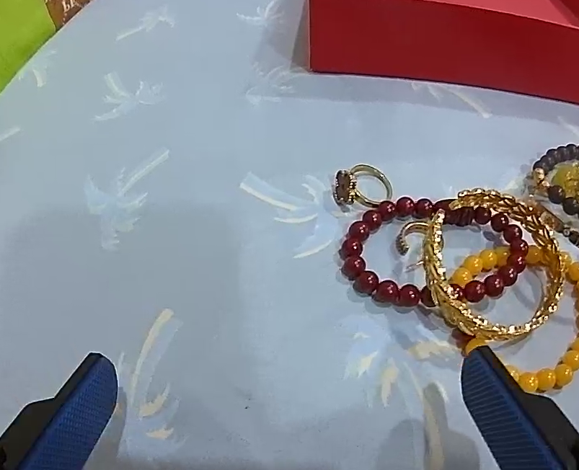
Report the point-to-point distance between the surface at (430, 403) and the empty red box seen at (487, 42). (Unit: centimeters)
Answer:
17.8 cm
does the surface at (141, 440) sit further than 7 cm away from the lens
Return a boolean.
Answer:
True
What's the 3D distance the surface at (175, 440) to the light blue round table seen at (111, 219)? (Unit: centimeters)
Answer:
9.4 cm
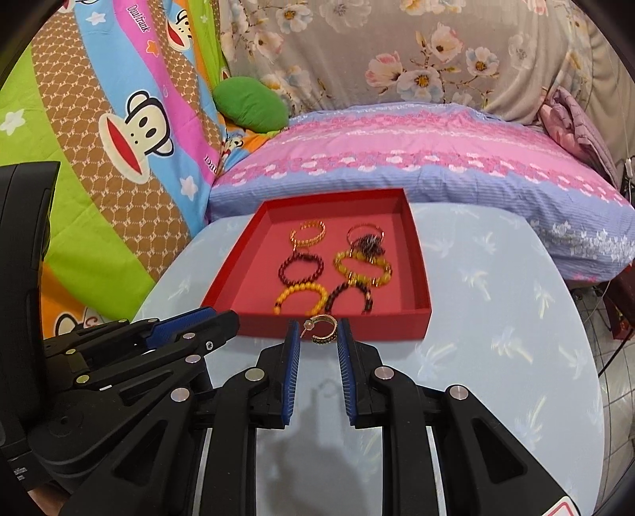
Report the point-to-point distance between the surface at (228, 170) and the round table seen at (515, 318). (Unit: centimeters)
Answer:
73.9 cm
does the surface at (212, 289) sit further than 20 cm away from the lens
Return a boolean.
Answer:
True
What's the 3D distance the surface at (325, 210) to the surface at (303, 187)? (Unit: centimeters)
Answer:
11.1 cm
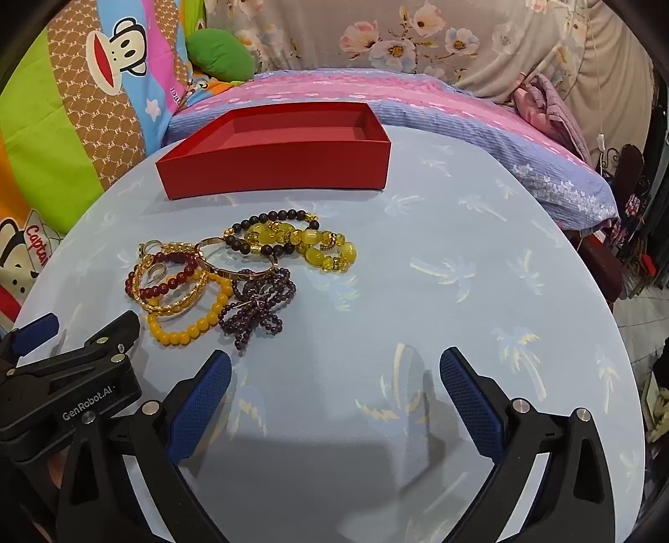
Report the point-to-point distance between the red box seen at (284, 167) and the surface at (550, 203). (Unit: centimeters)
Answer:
59.5 cm
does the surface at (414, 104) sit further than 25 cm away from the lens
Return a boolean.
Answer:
True
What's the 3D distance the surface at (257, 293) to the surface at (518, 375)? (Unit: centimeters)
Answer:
16.6 cm
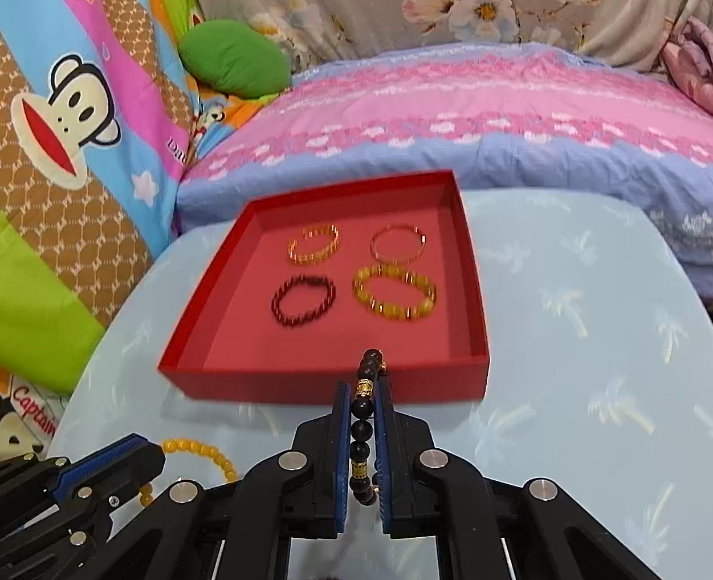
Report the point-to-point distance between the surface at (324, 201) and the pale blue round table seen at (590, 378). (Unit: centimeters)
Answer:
32.1 cm
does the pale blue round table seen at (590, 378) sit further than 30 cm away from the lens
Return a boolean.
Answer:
False
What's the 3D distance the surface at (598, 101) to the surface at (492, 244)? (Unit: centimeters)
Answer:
52.0 cm
